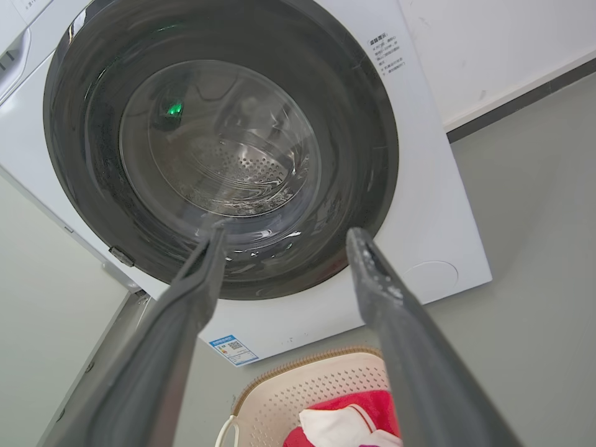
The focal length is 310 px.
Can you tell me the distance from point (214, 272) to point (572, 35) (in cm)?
123.3

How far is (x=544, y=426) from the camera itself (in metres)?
0.425

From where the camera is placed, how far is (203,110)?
1.396ft

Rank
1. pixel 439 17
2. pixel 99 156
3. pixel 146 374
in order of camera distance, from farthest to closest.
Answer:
pixel 439 17, pixel 99 156, pixel 146 374

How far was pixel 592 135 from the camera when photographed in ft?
2.494

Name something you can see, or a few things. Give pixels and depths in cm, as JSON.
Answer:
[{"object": "basket", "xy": [321, 379], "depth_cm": 54.8}]

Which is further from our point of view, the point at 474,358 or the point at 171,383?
the point at 474,358

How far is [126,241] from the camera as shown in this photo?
49.2cm

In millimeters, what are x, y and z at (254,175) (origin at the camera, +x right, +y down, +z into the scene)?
(-73, -79, 495)

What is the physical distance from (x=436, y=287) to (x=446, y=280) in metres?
0.023

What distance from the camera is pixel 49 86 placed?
1.160ft

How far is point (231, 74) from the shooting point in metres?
0.371

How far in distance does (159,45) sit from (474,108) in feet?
3.153

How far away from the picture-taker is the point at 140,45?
0.333 meters

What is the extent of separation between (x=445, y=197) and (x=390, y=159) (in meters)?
0.160

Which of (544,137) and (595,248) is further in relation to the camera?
(544,137)

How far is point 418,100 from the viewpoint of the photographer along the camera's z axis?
399 mm

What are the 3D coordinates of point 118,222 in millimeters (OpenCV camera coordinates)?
(-292, -2, 475)
